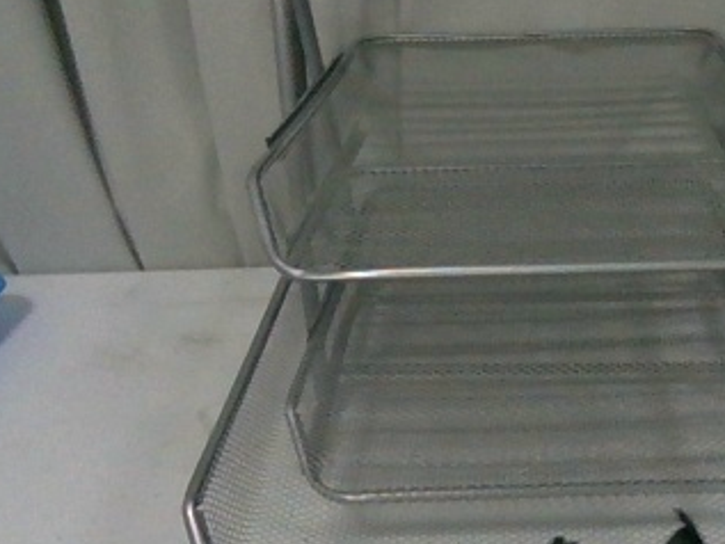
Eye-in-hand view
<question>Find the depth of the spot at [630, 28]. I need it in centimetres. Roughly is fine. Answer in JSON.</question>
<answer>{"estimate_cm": 64}</answer>
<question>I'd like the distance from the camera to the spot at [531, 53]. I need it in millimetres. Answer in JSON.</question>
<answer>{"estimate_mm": 655}</answer>
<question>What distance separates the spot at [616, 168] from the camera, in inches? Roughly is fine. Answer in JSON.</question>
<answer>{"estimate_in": 27}</answer>
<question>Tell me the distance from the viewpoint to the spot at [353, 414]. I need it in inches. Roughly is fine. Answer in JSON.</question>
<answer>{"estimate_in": 23}</answer>
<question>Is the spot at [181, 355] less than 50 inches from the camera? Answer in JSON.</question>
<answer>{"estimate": true}</answer>
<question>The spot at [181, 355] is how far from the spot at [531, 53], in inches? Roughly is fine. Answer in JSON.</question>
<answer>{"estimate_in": 13}</answer>
